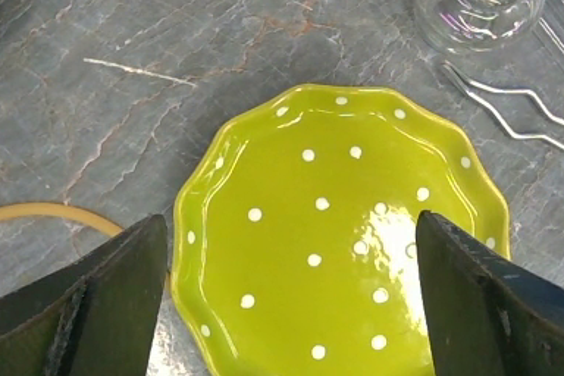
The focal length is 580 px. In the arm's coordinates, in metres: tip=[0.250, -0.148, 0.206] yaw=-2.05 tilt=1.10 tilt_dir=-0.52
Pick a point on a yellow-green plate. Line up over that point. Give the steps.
Yellow-green plate: pixel (297, 284)
Going straight down, the gripper lands at: (265, 260)
Offset right in the picture ≈ 0.019 m
Offset up in the picture ≈ -0.014 m
Picture right, in the arm's axes = (cos(yaw), sin(yaw)) = (cos(-2.05), sin(-2.05)) = (-0.461, -0.887)
Picture up, in the arm's axes = (-sin(yaw), cos(yaw)) = (0.887, -0.461)
Move = offset right · picture right + offset up · picture up = 0.019 · (-0.461, -0.887) + (-0.014) · (0.887, -0.461) = (-0.021, -0.010) m
New position = tip + move = (0.250, -0.148) + (-0.021, -0.010) = (0.229, -0.158) m
Length of the move = √((-0.021)² + (-0.010)²) = 0.023 m
Already lined up (within 0.02 m)? 0.023 ≥ 0.02, so no
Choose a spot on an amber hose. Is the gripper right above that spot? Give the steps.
Amber hose: pixel (6, 213)
Going straight down, the gripper lands at: (265, 260)
Offset right in the picture ≈ -0.146 m
Offset up in the picture ≈ 0.025 m
Picture right, in the arm's axes = (cos(yaw), sin(yaw)) = (cos(-2.05), sin(-2.05)) = (-0.461, -0.887)
Picture up, in the arm's axes = (-sin(yaw), cos(yaw)) = (0.887, -0.461)
Move = offset right · picture right + offset up · picture up = -0.146 · (-0.461, -0.887) + 0.025 · (0.887, -0.461) = (0.089, 0.118) m
New position = tip + move = (0.250, -0.148) + (0.089, 0.118) = (0.339, -0.030) m
Length of the move = √(0.089² + 0.118²) = 0.148 m
Lined up (within 0.02 m)? 0.148 ≥ 0.02, so no
